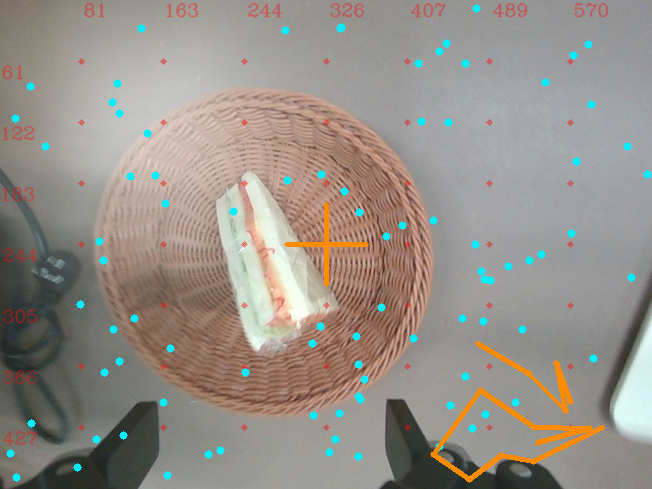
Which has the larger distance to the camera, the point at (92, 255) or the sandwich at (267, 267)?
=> the point at (92, 255)
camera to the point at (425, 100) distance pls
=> approx. 14.1 inches
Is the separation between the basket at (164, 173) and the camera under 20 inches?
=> yes
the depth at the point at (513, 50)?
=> approx. 13.7 inches
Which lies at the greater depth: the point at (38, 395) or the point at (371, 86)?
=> the point at (38, 395)
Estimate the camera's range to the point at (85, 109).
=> approx. 14.2 inches
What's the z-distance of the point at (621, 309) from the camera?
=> approx. 15.5 inches
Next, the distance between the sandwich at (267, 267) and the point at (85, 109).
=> approx. 9.3 inches
